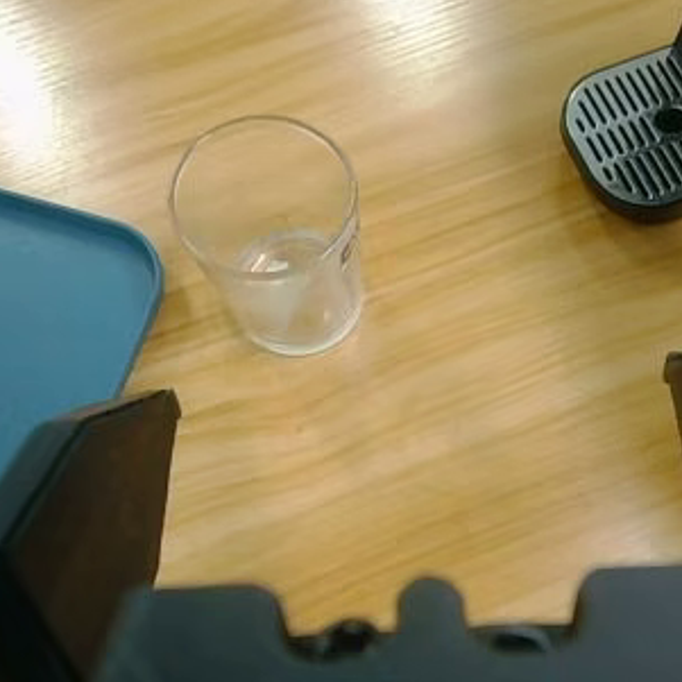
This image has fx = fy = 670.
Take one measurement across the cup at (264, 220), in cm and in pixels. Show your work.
Real size ≈ 9.8 cm
Edges: (260, 116), (271, 349)
Apparent size = sqrt((271 - 260)^2 + (349 - 116)^2) = 233 px
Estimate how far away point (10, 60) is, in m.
0.37
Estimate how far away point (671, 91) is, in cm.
34.2
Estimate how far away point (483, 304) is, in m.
0.34
